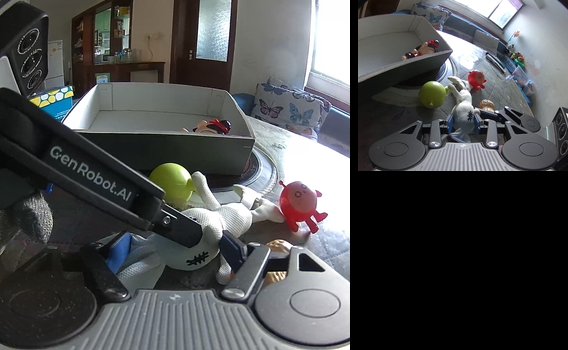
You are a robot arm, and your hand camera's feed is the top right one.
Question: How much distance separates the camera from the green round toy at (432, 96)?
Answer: Depth: 14.8 cm.

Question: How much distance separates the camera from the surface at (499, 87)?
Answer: Depth: 39.9 cm.

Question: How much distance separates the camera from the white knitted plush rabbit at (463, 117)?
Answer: Depth: 14.3 cm.

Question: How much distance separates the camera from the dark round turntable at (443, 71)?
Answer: Depth: 27.5 cm.

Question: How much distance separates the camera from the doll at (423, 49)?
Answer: Depth: 19.1 cm.

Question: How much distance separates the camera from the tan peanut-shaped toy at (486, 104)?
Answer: Depth: 22.7 cm.

